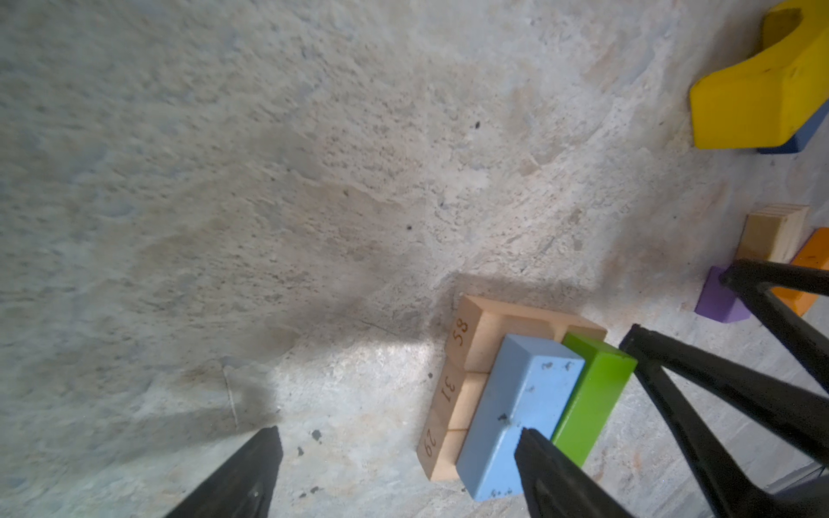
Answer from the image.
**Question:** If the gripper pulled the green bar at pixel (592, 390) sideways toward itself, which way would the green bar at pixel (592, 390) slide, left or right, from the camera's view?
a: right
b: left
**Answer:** b

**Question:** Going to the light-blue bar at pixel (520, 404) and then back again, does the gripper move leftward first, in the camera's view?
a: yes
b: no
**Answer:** b

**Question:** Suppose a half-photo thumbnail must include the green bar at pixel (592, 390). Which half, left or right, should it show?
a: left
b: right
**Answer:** b

